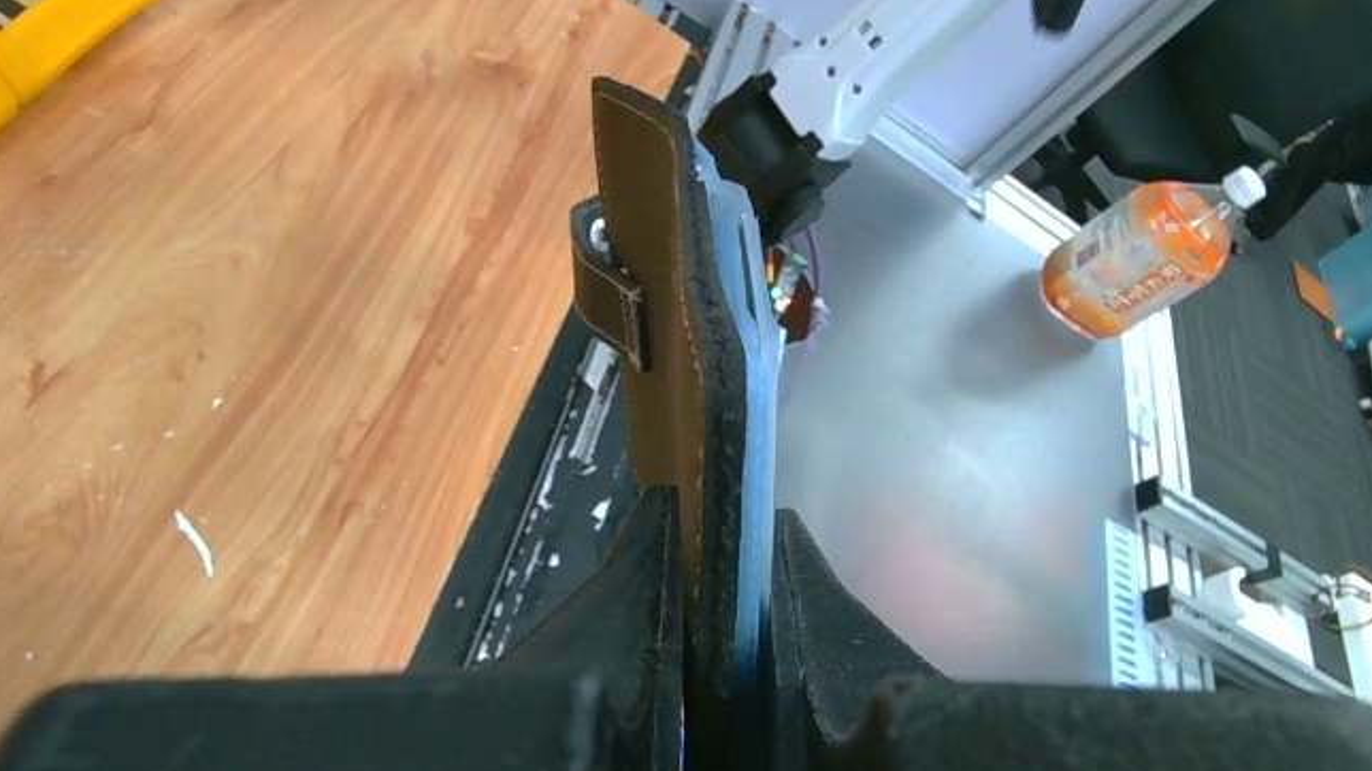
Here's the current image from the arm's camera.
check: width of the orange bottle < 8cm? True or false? false
